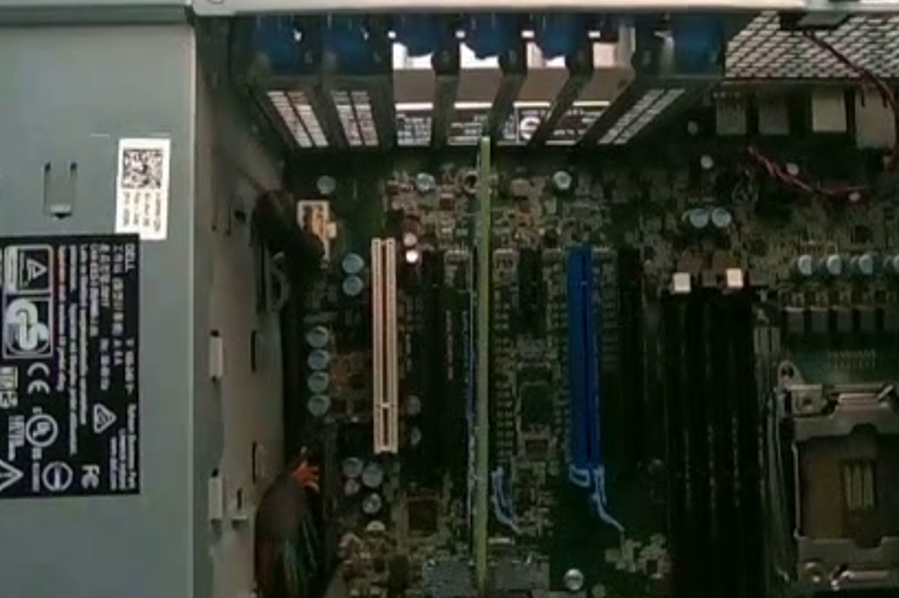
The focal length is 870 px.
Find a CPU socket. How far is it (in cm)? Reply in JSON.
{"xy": [860, 445], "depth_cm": 35.9}
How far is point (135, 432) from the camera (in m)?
0.212
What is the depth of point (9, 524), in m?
0.209
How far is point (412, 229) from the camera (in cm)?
36.5
